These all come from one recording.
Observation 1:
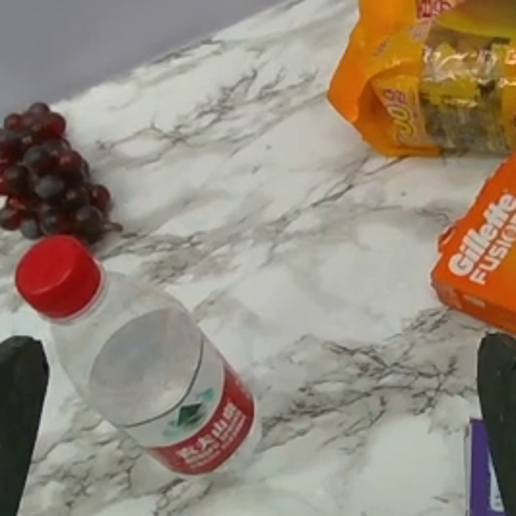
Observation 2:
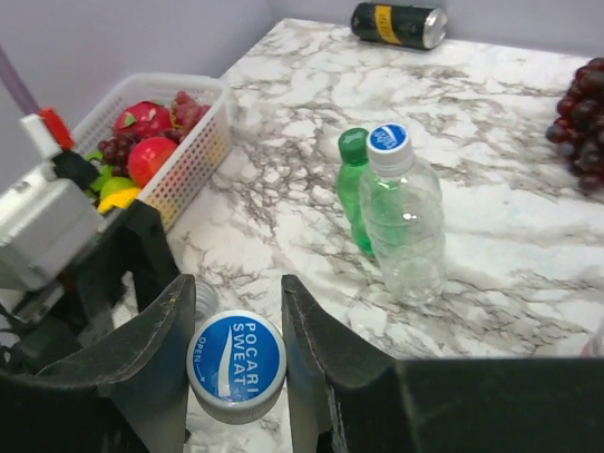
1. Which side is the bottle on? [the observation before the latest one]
Left.
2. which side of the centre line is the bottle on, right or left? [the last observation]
Right.
